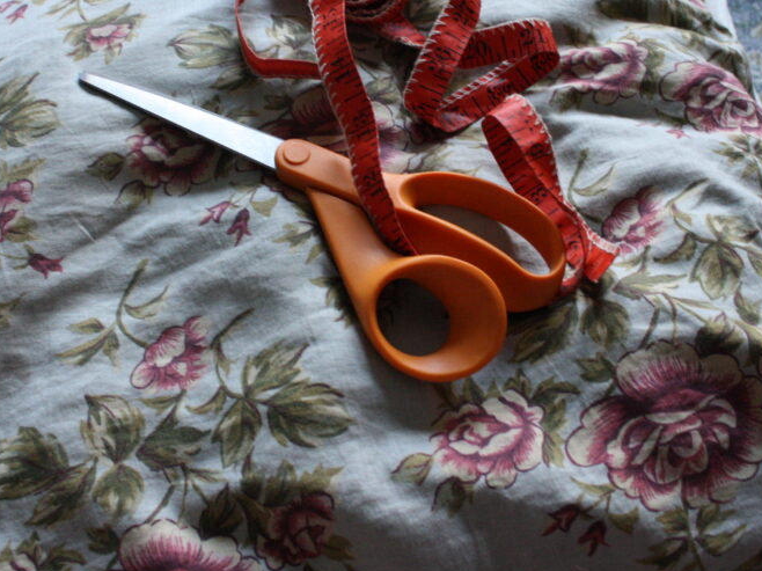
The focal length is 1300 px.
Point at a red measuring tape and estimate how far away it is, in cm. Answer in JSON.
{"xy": [431, 63], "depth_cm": 52.5}
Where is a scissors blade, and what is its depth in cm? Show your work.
Location: (192, 121)
Opposite edges: (79, 75), (276, 153)
Span in pixels = sqrt((276 - 79)**2 + (153 - 75)**2) = 212 px
Physical span ~ 8.3 cm
Distance = focal length * physical span / span in pixels = 1300 * 8.3 / 212 = 50.9 cm
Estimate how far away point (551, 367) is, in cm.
46.0
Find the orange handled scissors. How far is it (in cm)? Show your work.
Location: (371, 258)
Opposite edges: (86, 73), (534, 308)
Span in pixels = sqrt((534 - 86)**2 + (308 - 73)**2) = 506 px
Physical span ~ 18.3 cm
Distance = focal length * physical span / span in pixels = 1300 * 18.3 / 506 = 47.0 cm
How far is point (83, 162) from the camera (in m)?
0.503
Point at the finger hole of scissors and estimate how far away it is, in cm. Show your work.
Location: (491, 234)
Opposite edges: (424, 204), (547, 265)
Span in pixels = sqrt((547 - 424)**2 + (265 - 204)**2) = 137 px
Physical span ~ 5.2 cm
Distance = focal length * physical span / span in pixels = 1300 * 5.2 / 137 = 49.3 cm
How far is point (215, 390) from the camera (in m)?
0.458
